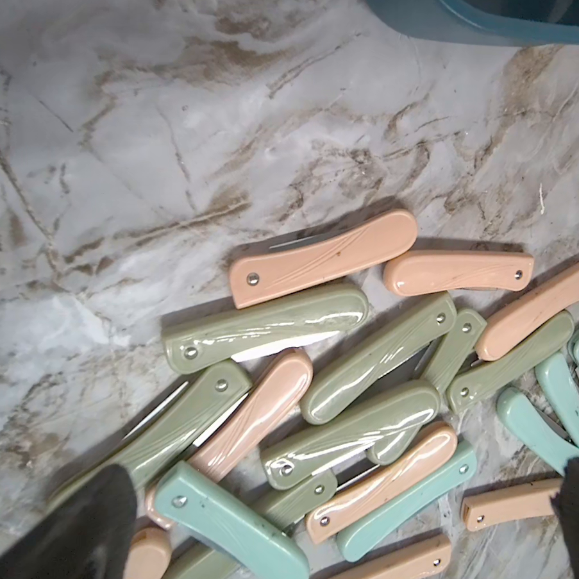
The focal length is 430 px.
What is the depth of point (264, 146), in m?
0.198
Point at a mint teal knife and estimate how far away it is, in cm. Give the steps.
Position in the image: (369, 531)
Opposite edges: (342, 553), (475, 451)
Apparent size = sqrt((475 - 342)^2 + (553 - 451)^2) = 168 px
Actual size: about 9.6 cm
Depth = focal length * actual size / apparent size = 430 * 9.6 / 168 = 24.6 cm
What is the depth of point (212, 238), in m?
0.197
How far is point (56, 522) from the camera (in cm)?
7.6
